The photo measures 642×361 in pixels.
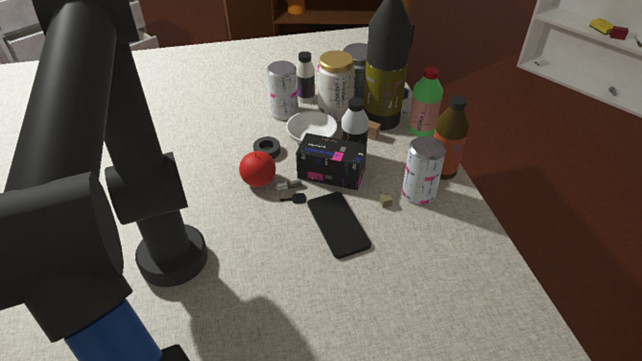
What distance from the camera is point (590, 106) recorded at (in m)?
2.421

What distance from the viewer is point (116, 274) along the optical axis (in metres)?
0.373

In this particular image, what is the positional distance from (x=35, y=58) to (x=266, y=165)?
149.6 cm

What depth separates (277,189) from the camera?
3.043 feet

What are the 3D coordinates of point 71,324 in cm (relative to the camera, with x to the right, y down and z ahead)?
(-17.9, 10.3, 35.0)

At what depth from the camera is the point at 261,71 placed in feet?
4.122

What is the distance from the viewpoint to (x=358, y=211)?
89.5 centimetres

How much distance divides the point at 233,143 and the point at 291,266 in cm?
35.6

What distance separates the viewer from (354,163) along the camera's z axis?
34.99 inches

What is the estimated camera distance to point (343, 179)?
92.4 centimetres

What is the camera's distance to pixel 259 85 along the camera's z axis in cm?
120.7

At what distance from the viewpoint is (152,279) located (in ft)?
2.520

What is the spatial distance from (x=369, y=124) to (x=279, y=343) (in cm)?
52.0

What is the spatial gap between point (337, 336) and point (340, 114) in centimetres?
52.9

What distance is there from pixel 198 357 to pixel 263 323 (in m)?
0.104

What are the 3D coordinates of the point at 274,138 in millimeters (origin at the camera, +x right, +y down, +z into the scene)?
(-99, -90, 1024)

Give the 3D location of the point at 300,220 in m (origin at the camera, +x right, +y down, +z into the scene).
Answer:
(-0.037, 0.074, 0.881)
